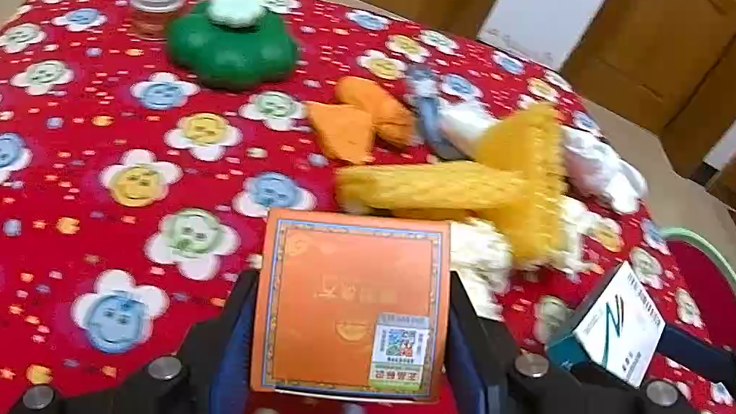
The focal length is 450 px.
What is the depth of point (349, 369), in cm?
9.4
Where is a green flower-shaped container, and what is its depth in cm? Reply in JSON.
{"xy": [227, 58], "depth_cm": 27.5}
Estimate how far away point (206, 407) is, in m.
0.07
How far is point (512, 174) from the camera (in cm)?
20.2
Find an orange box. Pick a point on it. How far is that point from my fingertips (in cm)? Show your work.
Where the fingertips would meet: pixel (354, 283), depth ≈ 13.1 cm
Orange box: pixel (353, 295), depth ≈ 9.9 cm
Forward = object depth − fingertip depth = 9.9 − 13.1 = -3.2 cm
Right of the fingertips ≈ 0.0 cm
Down from the fingertips ≈ -0.6 cm
Total distance = √(forward² + right² + down²) = √((-3.2)² + 0.0² + (-0.6)²) = 3.3 cm
